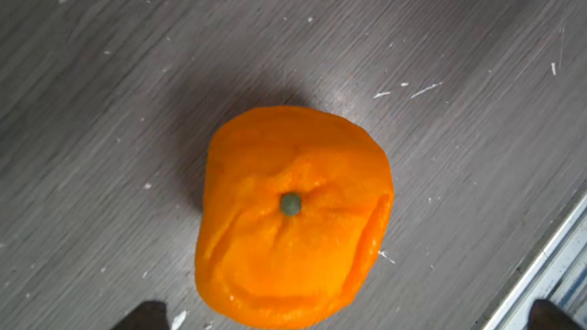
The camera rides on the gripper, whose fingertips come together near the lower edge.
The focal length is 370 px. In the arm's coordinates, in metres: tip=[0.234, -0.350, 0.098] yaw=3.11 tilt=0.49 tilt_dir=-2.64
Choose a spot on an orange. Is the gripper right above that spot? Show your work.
Orange: at (300, 190)
Where the gripper would land: (308, 274)
Error right in the image ≈ -0.001 m
Error up in the image ≈ 0.025 m
Image right, in the arm's axes = (cos(yaw), sin(yaw)) = (cos(3.11), sin(3.11)) = (-1.000, 0.032)
Image up, in the arm's axes = (-sin(yaw), cos(yaw)) = (-0.032, -1.000)
Move = error right × image right + error up × image up = -0.001 × (-1.000, 0.032) + 0.025 × (-0.032, -1.000) = (0.000, -0.025) m
New position = tip + move = (0.234, -0.350) + (0.000, -0.025) = (0.234, -0.375) m
Length of the move = √(0.000² + (-0.025)²) = 0.025 m
Lined up (within 0.02 m)? 0.025 ≥ 0.02, so no
